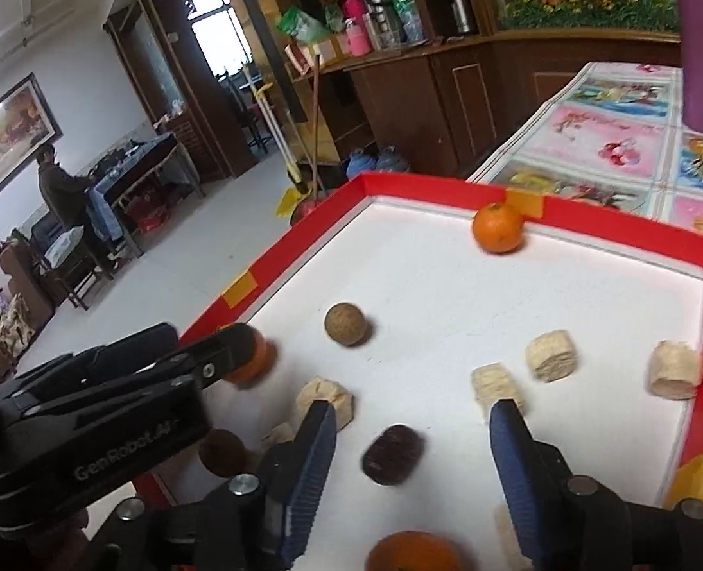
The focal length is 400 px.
Between point (225,226) and point (367,446), the one lying at greater depth is point (225,226).
Along the camera's viewing axis, point (118,188) is 294.3 centimeters out.
The photo places point (520,228) at a depth of 21.3 centimeters.
The scene depth at point (403,444) is 14.7 centimeters.
Point (605,444) and point (165,276) differ in depth, and the closer of them is point (605,444).
The real-world distance between point (520,228) and point (225,226) is approximately 274.2 centimeters.
